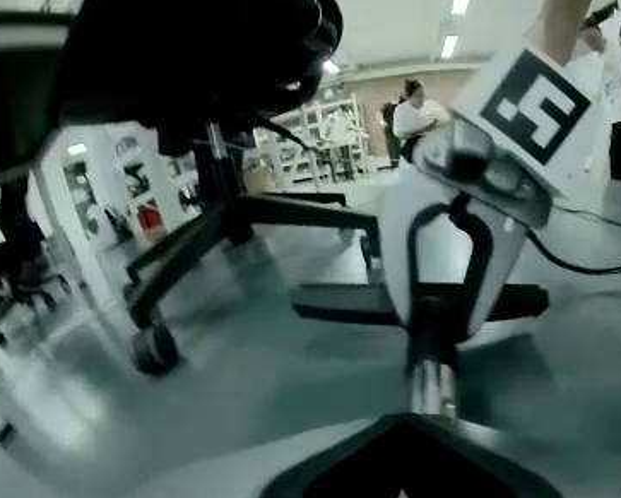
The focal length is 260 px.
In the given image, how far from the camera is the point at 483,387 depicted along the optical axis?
0.155 meters

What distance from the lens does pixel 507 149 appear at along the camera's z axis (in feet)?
0.403

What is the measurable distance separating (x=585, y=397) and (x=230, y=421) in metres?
0.313

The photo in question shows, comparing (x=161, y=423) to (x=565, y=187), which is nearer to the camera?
(x=565, y=187)

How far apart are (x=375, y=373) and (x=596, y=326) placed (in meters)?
0.240

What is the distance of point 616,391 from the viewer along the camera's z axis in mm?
89

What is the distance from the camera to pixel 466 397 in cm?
15.5

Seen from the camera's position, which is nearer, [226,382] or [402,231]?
[402,231]

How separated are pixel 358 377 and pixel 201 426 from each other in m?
0.163

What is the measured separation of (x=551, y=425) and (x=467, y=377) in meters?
0.079

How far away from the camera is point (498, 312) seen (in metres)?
0.187

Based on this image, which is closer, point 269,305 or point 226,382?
point 226,382

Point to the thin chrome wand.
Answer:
[426,382]

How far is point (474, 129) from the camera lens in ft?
0.427

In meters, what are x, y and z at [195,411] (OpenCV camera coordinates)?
(-0.128, 0.159, 0.240)

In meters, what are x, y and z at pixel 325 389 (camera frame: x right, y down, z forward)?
(0.009, 0.126, 0.215)

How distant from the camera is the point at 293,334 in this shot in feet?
1.016

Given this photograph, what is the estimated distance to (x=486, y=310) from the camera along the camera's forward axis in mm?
150
